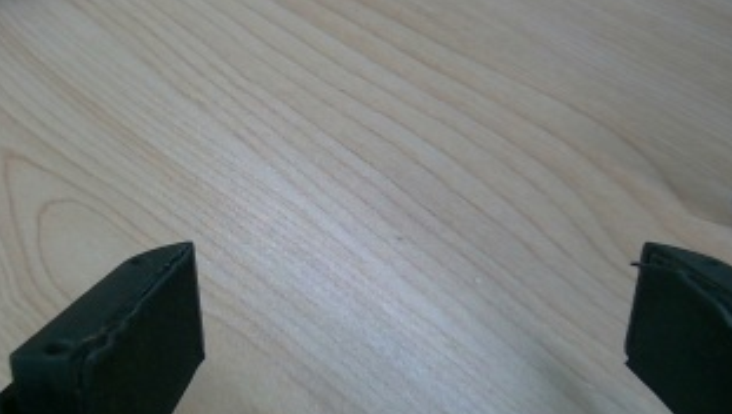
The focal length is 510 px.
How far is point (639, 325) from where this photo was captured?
88mm

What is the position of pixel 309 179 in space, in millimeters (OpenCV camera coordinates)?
(-17, -8, 154)

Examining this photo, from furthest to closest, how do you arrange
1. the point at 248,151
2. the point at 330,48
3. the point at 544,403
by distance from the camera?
the point at 330,48 > the point at 248,151 > the point at 544,403

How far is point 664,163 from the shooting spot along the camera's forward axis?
0.15m

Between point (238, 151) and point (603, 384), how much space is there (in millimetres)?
121

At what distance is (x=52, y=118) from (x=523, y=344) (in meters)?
0.17

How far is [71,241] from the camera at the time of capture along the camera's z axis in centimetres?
14.8

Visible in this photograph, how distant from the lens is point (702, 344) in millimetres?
73

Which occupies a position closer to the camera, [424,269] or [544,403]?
[544,403]

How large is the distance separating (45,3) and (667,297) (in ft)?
0.80

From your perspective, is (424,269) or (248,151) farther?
(248,151)

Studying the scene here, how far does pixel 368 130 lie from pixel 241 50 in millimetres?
62

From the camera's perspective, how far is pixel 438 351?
123 millimetres

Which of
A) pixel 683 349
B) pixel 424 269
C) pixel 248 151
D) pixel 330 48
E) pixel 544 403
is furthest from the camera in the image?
pixel 330 48

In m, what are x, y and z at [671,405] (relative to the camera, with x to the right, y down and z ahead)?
(0.049, 0.032, 0.080)

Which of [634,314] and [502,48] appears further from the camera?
[502,48]

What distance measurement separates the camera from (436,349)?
0.12 meters

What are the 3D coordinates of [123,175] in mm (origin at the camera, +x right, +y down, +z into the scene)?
(-76, -10, 160)

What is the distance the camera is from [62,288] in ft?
0.46

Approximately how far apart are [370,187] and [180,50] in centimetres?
9.6

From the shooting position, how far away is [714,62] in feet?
0.56

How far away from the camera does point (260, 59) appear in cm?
18.6

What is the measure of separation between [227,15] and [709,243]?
0.18 m
